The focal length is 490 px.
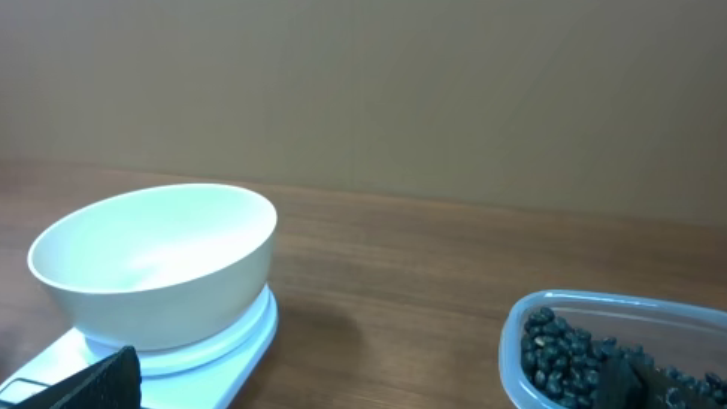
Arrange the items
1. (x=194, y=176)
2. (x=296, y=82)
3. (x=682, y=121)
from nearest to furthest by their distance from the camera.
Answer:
(x=682, y=121)
(x=296, y=82)
(x=194, y=176)

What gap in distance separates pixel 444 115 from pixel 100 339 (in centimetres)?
43.4

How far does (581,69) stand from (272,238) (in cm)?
39.6

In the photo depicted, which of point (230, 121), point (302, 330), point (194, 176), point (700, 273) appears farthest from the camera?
point (194, 176)

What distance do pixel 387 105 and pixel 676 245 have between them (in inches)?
14.43

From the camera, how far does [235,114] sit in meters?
0.681

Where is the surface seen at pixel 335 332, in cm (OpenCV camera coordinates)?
(-2.3, 10.6, 40.2)

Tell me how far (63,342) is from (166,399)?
0.115 meters

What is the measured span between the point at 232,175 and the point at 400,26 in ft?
1.089

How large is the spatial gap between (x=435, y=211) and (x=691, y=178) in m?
0.295

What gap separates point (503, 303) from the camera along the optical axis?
43.2 centimetres

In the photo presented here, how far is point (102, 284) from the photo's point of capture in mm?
372

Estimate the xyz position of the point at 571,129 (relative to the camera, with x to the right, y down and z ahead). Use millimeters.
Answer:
(242, -88, 555)

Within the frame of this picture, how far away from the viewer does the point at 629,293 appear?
0.438m

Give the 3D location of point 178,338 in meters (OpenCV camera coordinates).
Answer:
(-0.118, 0.085, 0.312)

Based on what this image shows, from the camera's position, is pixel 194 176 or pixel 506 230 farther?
pixel 194 176

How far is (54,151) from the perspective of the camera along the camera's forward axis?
2.666ft

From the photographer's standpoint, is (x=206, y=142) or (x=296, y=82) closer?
(x=296, y=82)

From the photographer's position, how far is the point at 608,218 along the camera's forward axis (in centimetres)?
57.7

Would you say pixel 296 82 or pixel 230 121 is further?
pixel 230 121

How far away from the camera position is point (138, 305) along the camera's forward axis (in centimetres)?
28.5

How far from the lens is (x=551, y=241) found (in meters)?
0.532

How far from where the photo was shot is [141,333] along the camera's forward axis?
30.1 centimetres
